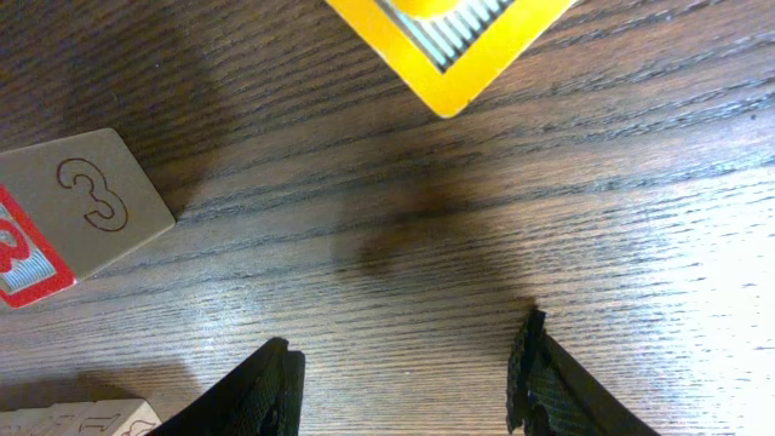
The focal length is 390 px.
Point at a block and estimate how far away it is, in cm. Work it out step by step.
Pixel: (85, 211)
Edge pixels: (39, 145), (93, 272)
Size in the image = √((93 - 39)² + (272 - 145)²) = 138 px
Physical size ≈ 3.0 cm
Distance = focal length · physical size / size in the image = 390 · 3.0 / 138 = 8.5 cm
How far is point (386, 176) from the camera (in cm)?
8.8
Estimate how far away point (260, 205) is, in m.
0.100
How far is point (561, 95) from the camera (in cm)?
7.3
